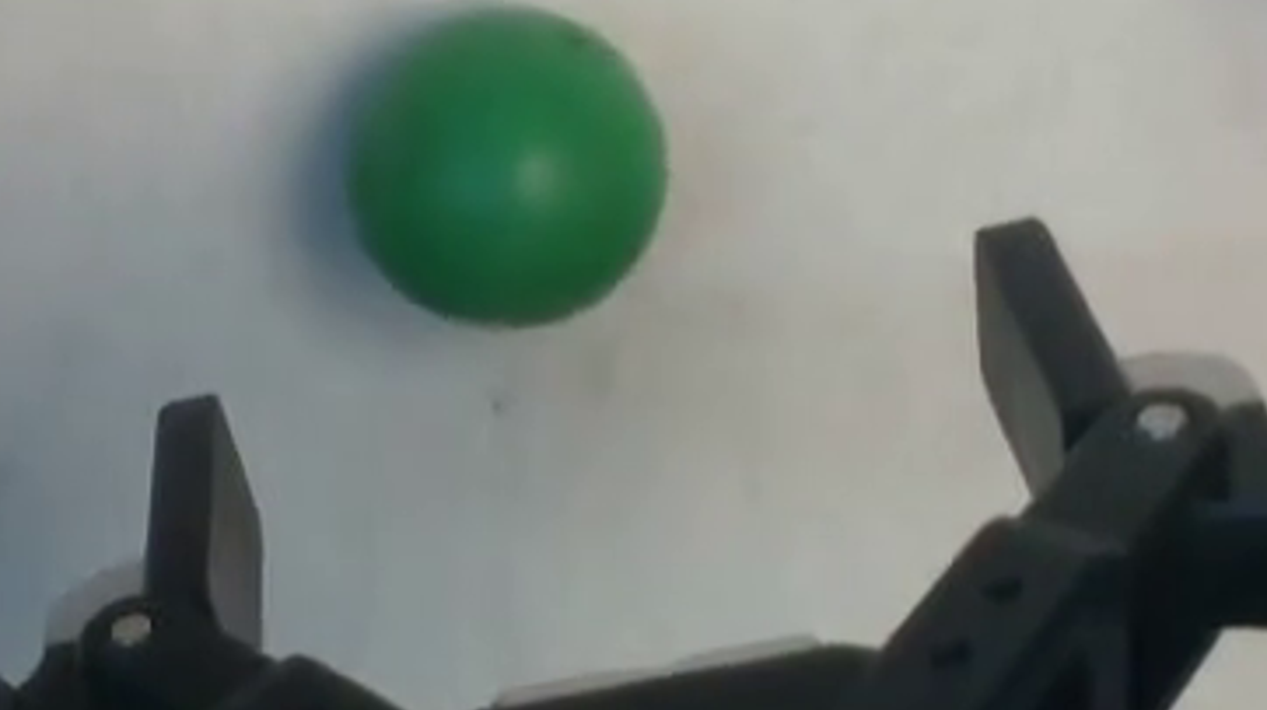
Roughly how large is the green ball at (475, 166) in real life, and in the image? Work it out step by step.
True span: about 4.2 cm
Endpoints: (351, 166), (663, 166)
Span in the image = 663 - 351 = 312 px
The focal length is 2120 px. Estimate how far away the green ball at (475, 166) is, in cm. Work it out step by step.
Depth = focal length * true span / span in the image = 2120 * 4.2 / 312 = 28.5 cm
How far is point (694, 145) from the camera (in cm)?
31.9
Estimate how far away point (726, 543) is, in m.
0.364
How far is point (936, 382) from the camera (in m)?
0.351
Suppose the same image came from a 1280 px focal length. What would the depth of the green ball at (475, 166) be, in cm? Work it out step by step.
Depth = focal length * true span / span in the image = 1280 * 4.2 / 312 = 17.2 cm
